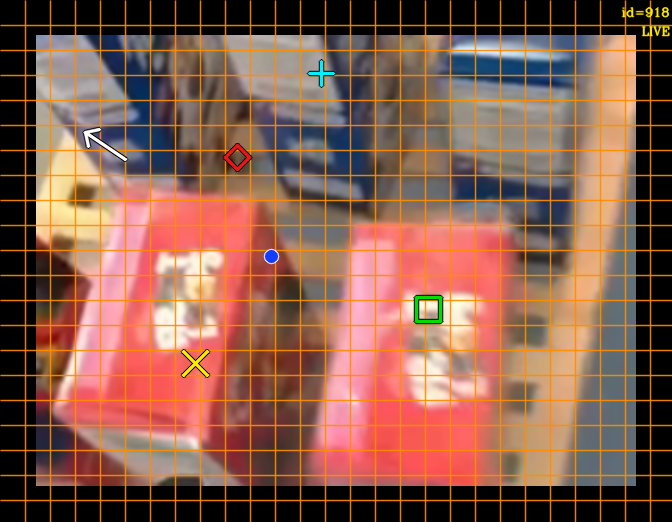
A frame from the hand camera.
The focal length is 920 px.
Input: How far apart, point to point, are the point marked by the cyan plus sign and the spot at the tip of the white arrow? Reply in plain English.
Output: It's about 0.107m.
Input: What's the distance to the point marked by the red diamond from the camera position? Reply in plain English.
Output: It's roughly 0.412m from the lens.
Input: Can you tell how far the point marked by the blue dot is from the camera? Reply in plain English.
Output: The point marked by the blue dot sits about 0.272m away.
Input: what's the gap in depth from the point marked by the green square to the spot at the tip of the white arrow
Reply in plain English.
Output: Close to 0.123m.
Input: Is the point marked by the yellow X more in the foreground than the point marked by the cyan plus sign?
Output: yep
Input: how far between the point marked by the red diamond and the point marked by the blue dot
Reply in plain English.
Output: Roughly 0.149m.
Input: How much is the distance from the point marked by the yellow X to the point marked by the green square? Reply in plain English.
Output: About 0.062m.
